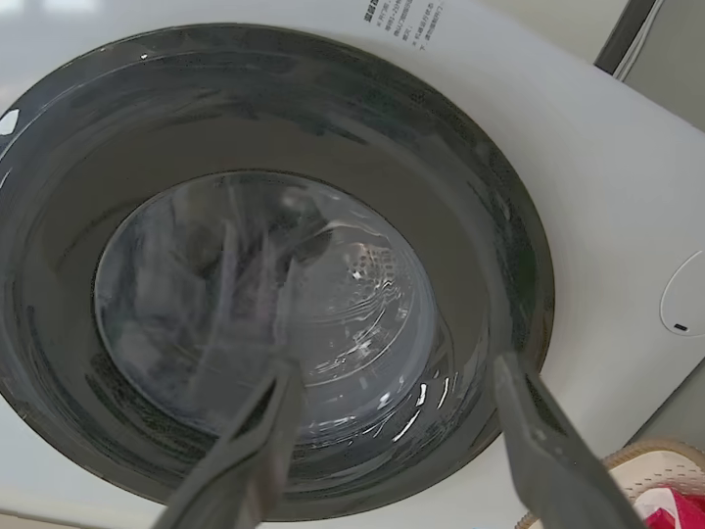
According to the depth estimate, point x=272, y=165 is 38 centimeters from the camera.
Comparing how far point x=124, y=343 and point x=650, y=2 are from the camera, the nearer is point x=124, y=343.
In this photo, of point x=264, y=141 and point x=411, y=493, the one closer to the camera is point x=264, y=141.
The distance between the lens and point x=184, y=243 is 43 centimeters.
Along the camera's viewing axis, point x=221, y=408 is 52 centimeters out.
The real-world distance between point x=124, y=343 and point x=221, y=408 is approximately 12 centimeters.
